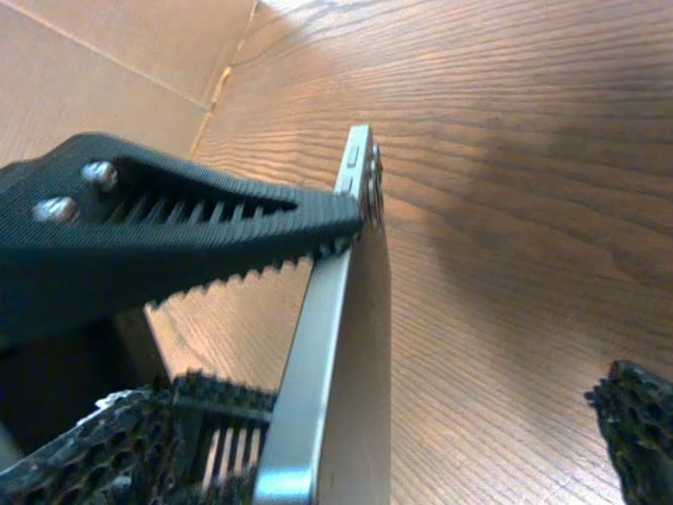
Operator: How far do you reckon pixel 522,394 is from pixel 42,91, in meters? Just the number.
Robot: 0.768
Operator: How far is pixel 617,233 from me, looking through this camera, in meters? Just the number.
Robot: 0.190
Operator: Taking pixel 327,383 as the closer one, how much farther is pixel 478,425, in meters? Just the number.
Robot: 0.134
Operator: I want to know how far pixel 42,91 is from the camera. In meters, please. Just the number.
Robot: 0.688
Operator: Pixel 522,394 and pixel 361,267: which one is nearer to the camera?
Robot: pixel 361,267
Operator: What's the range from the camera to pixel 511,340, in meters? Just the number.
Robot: 0.215
